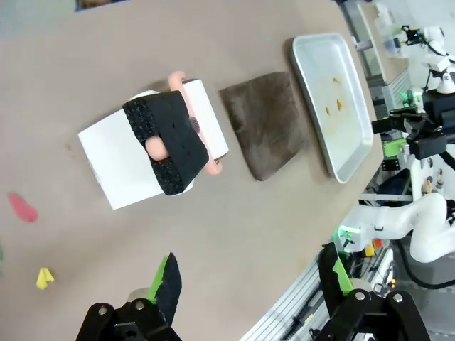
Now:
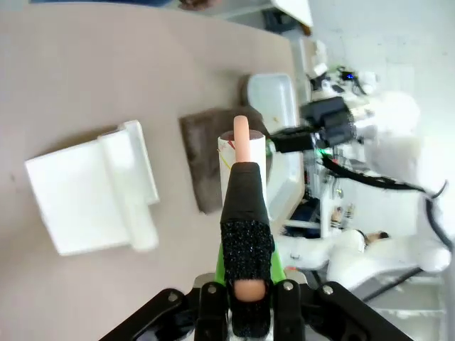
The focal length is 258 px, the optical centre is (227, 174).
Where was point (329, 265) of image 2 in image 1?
[413, 235]
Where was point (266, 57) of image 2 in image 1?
[313, 21]
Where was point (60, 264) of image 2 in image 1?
[112, 218]
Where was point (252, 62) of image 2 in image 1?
[295, 27]
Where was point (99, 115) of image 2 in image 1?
[139, 90]
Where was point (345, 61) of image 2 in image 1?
[412, 22]
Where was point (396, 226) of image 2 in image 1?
out of view
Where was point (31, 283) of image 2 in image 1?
[85, 235]
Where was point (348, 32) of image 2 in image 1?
out of view
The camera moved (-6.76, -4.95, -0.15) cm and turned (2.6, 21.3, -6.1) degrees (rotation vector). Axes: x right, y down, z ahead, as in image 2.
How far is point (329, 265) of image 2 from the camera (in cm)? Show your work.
Match in image 1: (413, 235)
Lens distortion: too large to triangulate
Estimated depth ≈ 82.3 cm
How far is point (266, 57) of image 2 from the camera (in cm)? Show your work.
Match in image 1: (313, 21)
Lens distortion: too large to triangulate
Estimated depth ≈ 65.0 cm
